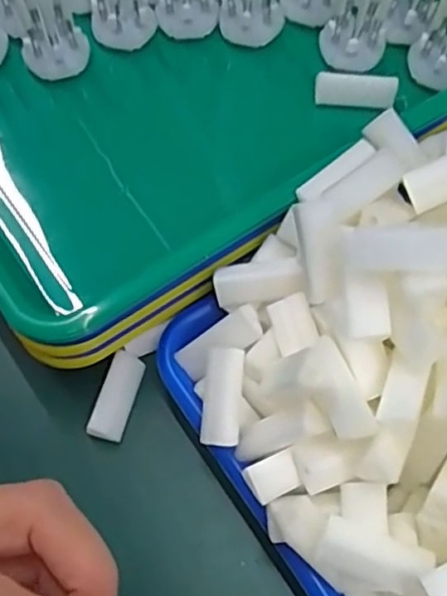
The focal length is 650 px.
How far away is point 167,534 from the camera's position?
32.4cm

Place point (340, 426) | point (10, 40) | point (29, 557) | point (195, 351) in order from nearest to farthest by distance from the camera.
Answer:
1. point (29, 557)
2. point (340, 426)
3. point (195, 351)
4. point (10, 40)

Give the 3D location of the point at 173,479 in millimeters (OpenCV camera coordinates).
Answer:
(-26, 96, 332)

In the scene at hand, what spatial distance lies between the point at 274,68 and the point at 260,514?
0.279 meters

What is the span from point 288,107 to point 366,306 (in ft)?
0.704

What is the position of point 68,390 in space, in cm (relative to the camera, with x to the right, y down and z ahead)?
(-8.1, 4.9, 33.6)

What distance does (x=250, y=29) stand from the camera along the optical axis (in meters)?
0.410

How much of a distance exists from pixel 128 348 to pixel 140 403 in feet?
0.099

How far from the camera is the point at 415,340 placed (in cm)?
25.8

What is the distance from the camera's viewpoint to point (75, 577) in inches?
6.92

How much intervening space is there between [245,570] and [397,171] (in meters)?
0.208

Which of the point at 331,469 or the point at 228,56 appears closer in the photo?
the point at 331,469

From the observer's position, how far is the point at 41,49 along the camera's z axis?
39.3 centimetres

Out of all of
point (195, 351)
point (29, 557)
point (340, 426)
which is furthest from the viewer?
point (195, 351)

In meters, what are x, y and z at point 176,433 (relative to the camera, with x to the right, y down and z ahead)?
(-0.025, 0.072, 0.338)

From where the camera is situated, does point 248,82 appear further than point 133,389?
Yes

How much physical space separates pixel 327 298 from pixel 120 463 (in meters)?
0.144

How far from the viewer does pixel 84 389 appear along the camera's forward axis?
335 mm

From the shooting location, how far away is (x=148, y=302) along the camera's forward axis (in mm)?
320

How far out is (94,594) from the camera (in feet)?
0.573

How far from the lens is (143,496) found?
33.3 cm

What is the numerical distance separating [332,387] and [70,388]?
14.4 cm

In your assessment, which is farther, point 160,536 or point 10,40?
point 10,40
